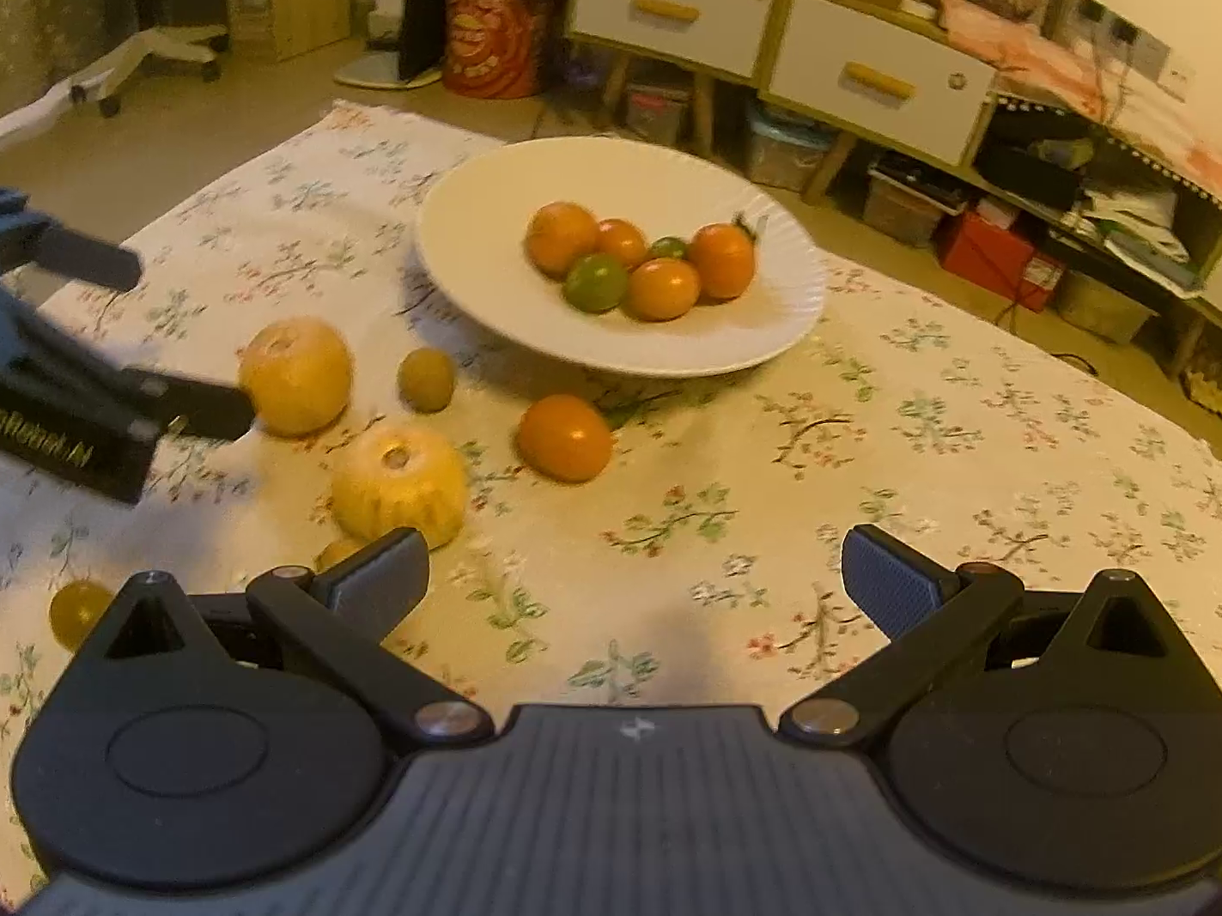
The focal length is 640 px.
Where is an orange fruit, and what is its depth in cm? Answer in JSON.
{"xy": [562, 433], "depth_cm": 25.1}
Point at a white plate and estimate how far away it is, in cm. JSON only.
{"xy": [471, 224], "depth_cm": 32.5}
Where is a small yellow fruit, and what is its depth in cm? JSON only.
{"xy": [399, 476], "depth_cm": 20.7}
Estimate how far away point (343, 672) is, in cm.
6.1
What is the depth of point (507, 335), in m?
0.250
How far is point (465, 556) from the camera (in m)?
0.228
